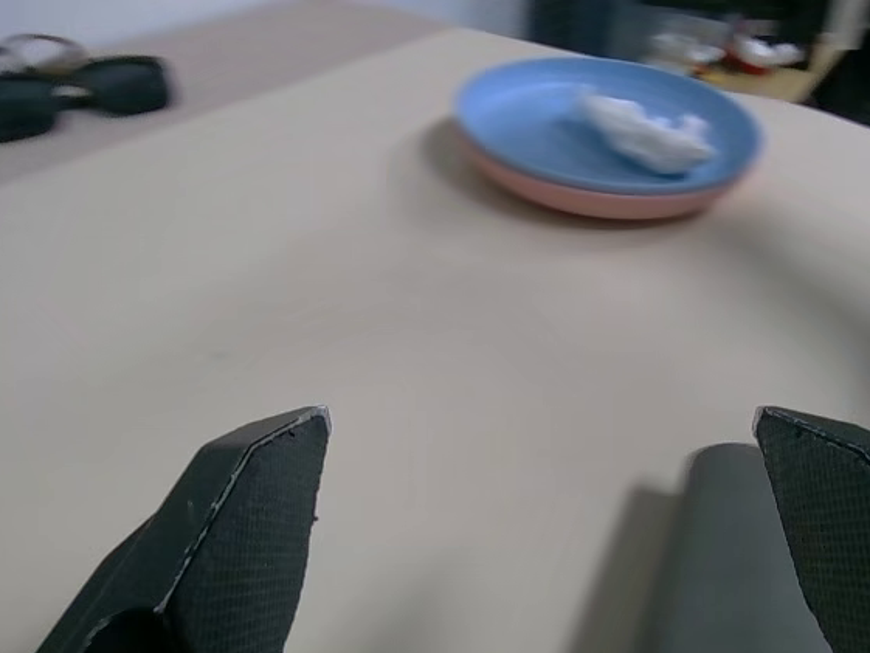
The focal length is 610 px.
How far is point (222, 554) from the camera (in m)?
0.065
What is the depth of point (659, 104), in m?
0.438
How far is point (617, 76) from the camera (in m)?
0.452
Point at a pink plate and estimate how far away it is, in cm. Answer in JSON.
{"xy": [559, 197], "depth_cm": 32.9}
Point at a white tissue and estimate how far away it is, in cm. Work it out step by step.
Position in the image: (669, 148)
Endpoints: (590, 121), (714, 154)
Span in pixels = sqrt((714 - 590)^2 + (154 - 121)^2) = 128 px
Physical span ≈ 8.2 cm
Distance from the camera = focal length * physical span / span in pixels = 610 * 8.2 / 128 = 39.1 cm
